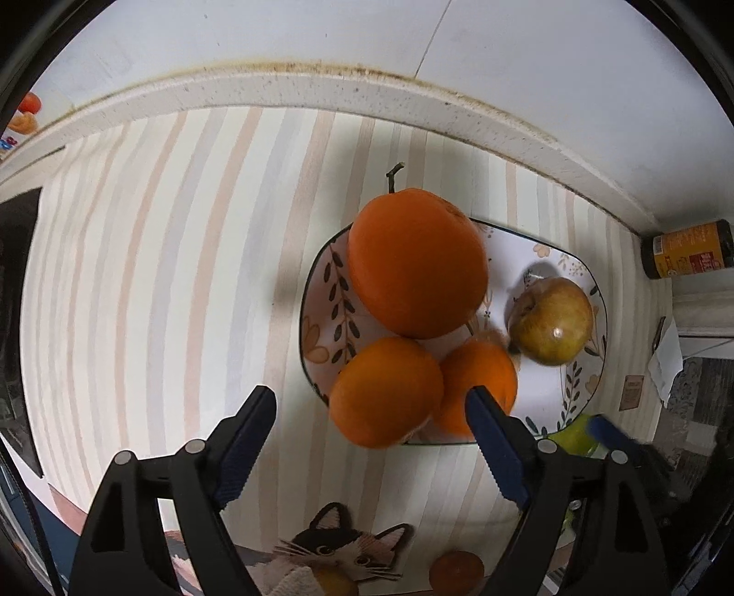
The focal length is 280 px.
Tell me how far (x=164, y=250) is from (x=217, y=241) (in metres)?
0.050

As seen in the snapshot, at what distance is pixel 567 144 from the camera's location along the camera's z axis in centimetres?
18.9

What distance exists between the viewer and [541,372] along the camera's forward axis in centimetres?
21.7

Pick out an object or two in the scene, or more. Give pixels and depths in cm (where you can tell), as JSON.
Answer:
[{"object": "wall ledge", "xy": [321, 87], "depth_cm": 17.3}, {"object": "yellow-brown apple", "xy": [551, 321], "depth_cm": 15.9}, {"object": "cat-print mat", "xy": [340, 557]}, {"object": "floral plate", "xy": [328, 321], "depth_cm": 18.1}, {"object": "brown-and-yellow bottle", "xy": [686, 250]}]

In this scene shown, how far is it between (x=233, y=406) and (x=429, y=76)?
29.8 centimetres

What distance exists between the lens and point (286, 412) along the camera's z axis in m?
0.192

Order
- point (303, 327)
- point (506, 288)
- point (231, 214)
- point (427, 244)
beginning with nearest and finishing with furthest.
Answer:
point (427, 244) < point (303, 327) < point (231, 214) < point (506, 288)

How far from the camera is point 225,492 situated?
6.2cm

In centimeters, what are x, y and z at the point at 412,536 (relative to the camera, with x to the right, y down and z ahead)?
(4.2, 21.5, 20.3)

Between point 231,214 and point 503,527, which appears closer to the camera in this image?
point 231,214

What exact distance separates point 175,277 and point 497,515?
37.7cm

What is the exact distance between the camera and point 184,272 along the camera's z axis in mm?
182

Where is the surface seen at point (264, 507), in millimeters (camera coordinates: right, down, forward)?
(-88, 166, 185)

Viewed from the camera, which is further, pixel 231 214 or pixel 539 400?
pixel 539 400

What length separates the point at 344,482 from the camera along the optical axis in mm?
196

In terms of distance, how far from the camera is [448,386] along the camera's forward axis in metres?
0.157

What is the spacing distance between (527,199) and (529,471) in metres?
0.253

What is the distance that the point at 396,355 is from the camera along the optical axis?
0.448 ft
